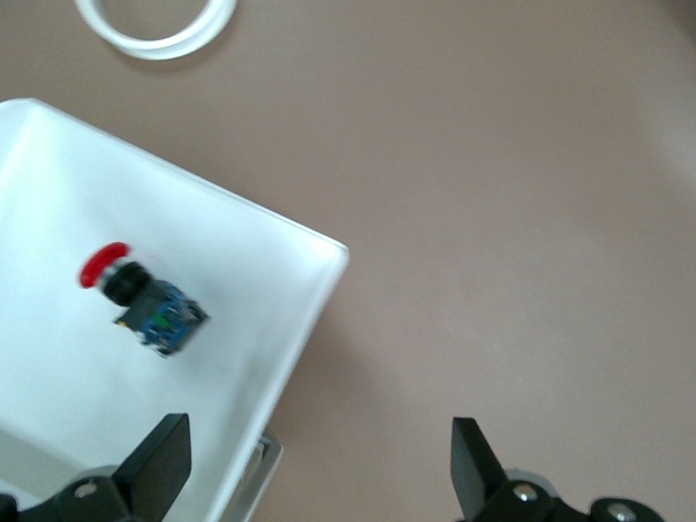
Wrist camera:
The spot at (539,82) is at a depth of 0.45 m.
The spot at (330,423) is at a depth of 0.44 m.
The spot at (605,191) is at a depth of 0.44 m.
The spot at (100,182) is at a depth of 0.32 m.
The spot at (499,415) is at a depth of 0.43 m.
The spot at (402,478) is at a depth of 0.43 m.
